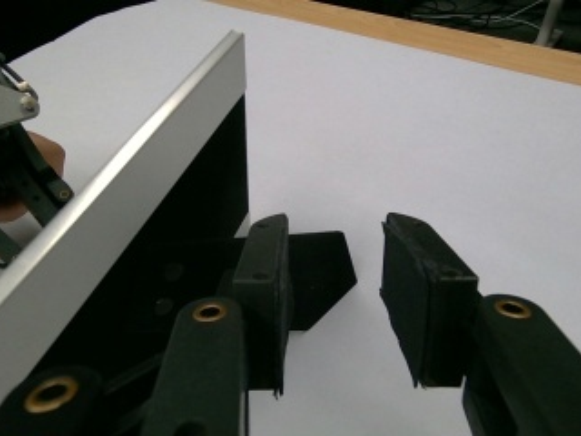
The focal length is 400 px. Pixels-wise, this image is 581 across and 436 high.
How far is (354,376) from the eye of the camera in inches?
8.61

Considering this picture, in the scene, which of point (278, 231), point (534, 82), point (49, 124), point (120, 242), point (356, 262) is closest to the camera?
point (278, 231)

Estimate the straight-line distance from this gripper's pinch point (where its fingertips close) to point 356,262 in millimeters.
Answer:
159

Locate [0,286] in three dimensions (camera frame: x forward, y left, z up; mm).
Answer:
(99, 72, -17)

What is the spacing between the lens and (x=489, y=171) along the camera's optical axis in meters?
0.300

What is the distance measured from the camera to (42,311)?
111mm

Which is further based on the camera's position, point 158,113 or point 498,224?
point 498,224

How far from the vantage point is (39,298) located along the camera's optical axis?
0.108 metres

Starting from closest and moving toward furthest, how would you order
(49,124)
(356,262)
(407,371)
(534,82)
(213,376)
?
(213,376) → (407,371) → (356,262) → (534,82) → (49,124)

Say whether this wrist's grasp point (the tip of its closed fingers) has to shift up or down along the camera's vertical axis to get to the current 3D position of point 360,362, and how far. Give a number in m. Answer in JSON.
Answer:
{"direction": "down", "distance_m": 0.074}

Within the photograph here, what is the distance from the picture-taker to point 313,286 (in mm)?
249

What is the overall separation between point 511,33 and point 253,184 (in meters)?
1.878

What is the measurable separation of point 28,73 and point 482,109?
53.5cm

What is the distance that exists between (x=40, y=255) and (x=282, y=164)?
0.247 m

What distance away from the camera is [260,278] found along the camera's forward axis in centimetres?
7.6

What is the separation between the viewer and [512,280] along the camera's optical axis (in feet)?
0.788

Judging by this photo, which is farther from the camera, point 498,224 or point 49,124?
point 49,124

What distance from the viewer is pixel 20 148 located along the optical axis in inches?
8.79

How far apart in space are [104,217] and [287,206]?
0.192 m

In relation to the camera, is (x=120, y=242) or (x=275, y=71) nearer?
(x=120, y=242)

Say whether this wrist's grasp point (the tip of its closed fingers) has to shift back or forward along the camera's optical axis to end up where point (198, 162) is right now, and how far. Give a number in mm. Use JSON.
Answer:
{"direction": "forward", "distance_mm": 61}

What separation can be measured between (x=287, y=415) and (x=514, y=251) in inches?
6.92

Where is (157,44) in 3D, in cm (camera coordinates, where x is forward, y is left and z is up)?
(51.0, 17.1, 22.3)

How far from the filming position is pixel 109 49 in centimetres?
51.9

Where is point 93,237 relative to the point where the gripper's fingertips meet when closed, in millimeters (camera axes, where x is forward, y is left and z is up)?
(9, 72, 3)

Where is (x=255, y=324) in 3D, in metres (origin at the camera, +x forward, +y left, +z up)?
(0.075, 0.007, -0.020)

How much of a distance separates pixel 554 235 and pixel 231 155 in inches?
8.57
